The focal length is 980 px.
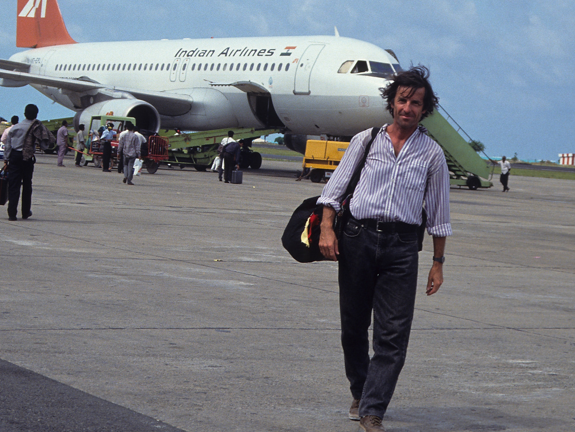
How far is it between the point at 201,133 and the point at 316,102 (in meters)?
5.15

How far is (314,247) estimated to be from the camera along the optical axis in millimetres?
4979

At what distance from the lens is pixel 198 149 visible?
115 ft

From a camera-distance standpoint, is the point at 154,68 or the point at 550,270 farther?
the point at 154,68

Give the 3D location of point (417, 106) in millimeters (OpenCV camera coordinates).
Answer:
(650, -545, 4912)

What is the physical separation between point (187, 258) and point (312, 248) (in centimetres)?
605

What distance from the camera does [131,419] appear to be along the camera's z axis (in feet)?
15.4

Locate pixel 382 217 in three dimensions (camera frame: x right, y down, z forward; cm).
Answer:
(47, 1, 485)

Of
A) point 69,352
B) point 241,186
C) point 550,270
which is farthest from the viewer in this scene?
point 241,186

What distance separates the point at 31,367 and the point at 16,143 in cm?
909

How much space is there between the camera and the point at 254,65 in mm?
31947

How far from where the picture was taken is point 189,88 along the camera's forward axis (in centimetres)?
3479

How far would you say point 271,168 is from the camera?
41449 mm

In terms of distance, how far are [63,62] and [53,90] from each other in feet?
4.70

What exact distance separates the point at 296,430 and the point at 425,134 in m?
1.62

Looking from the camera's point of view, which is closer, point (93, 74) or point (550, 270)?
point (550, 270)

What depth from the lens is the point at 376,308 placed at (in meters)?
4.95

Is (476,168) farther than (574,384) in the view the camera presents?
Yes

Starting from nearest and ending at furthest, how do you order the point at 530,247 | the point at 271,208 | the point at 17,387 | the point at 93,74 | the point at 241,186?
the point at 17,387, the point at 530,247, the point at 271,208, the point at 241,186, the point at 93,74

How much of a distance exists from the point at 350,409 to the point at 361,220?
100cm

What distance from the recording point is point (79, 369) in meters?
5.62

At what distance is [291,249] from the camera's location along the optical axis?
504 cm

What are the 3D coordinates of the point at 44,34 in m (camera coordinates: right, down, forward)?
(-11.14, -8.29, 44.84)
